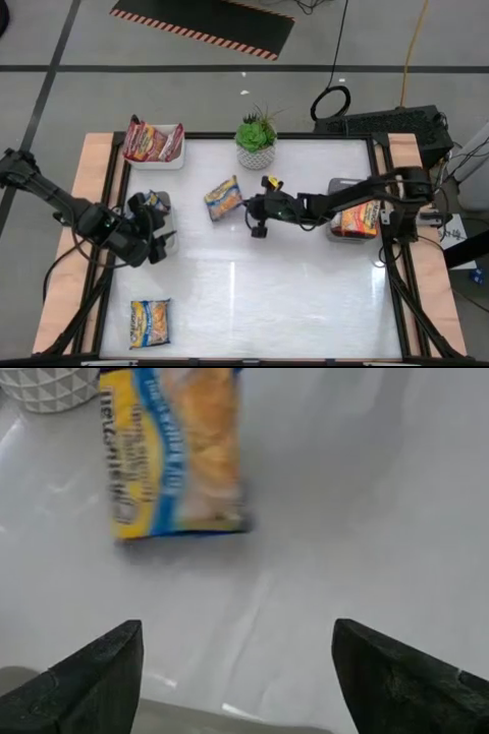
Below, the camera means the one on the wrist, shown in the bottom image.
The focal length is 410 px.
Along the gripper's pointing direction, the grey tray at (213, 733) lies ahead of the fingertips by 10.6 centimeters.
